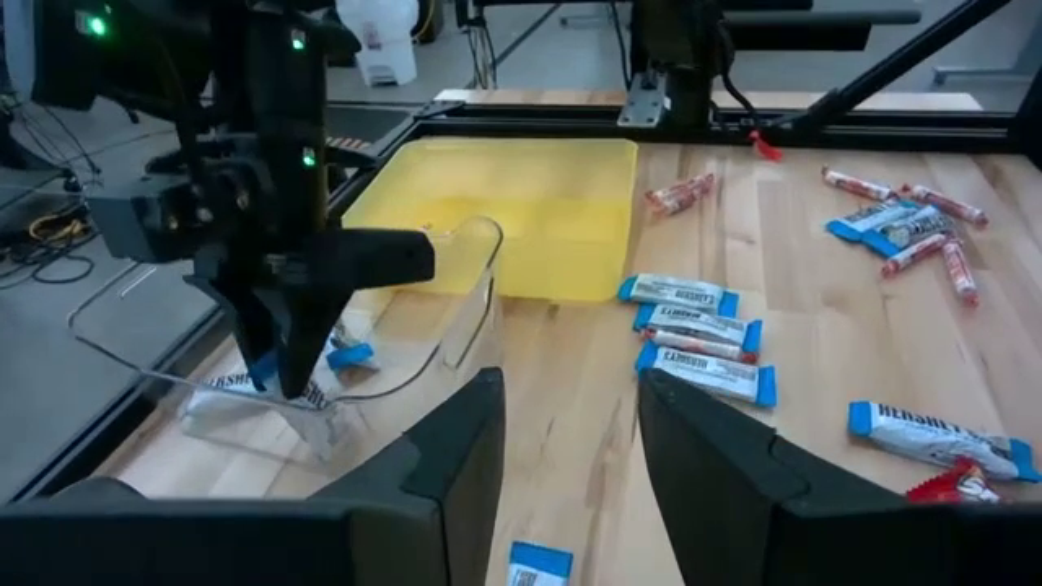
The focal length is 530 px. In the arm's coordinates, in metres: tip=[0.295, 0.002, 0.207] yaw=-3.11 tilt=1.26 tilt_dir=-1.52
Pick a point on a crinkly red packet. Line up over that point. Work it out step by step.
Crinkly red packet: pixel (961, 485)
Spot straight below the gripper: below the picture
Gap right in the picture ≈ 0.219 m
Gap up in the picture ≈ 0.089 m
Picture right, in the arm's axes = (cos(yaw), sin(yaw)) = (cos(-3.11), sin(-3.11)) = (-1.000, -0.032)
Picture up, in the arm's axes = (-sin(yaw), cos(yaw)) = (0.032, -1.000)
Move = gap right · picture right + gap up · picture up = 0.219 · (-1.000, -0.032) + 0.089 · (0.032, -1.000) = (-0.216, -0.096) m
Target = tip + move = (0.295, 0.002) + (-0.216, -0.096) = (0.079, -0.094) m
Distance to move = √((-0.216)² + (-0.096)²) = 0.236 m
Lined up already (within 0.02 m)? 0.236 ≥ 0.02, so no
